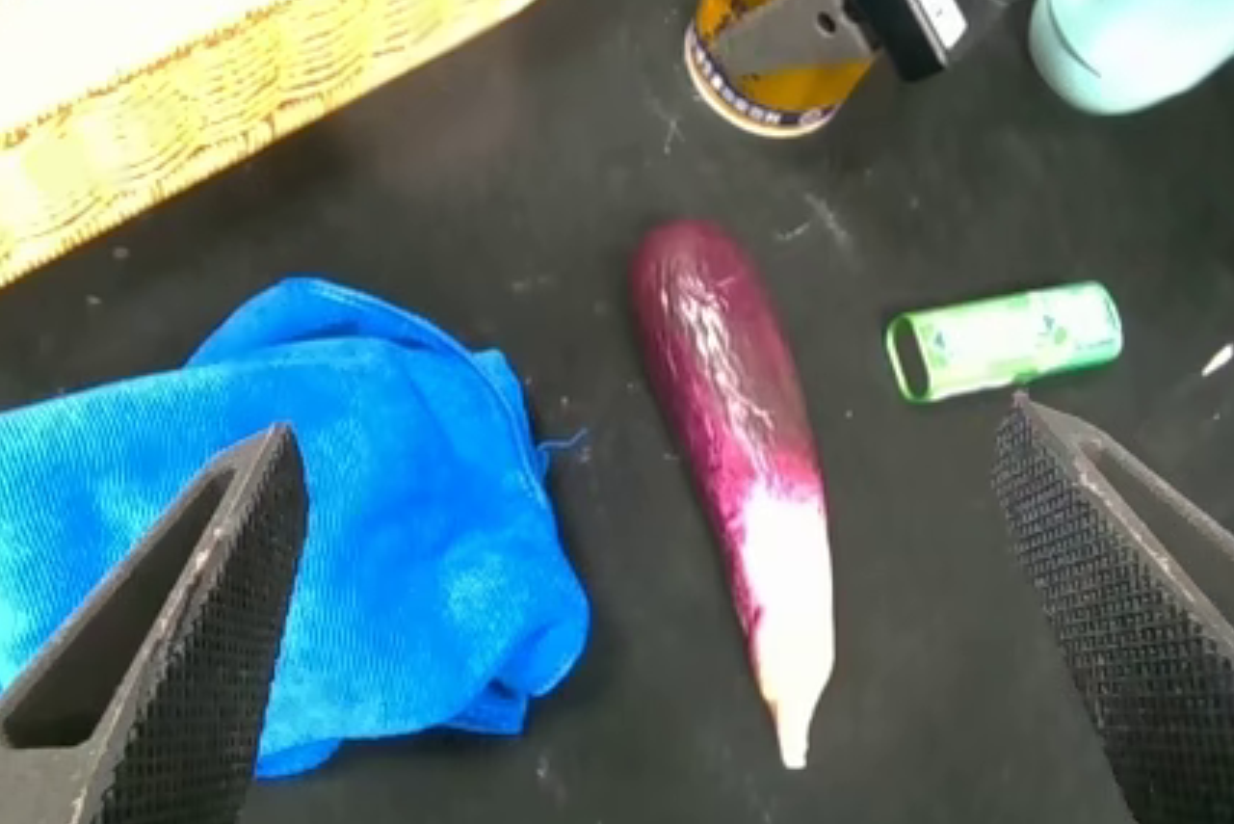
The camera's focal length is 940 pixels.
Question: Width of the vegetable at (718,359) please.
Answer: Roughly 3.5cm.

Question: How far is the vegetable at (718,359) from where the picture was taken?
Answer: The depth is 28.3cm.

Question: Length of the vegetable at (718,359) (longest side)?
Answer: It comes to about 14.8cm.

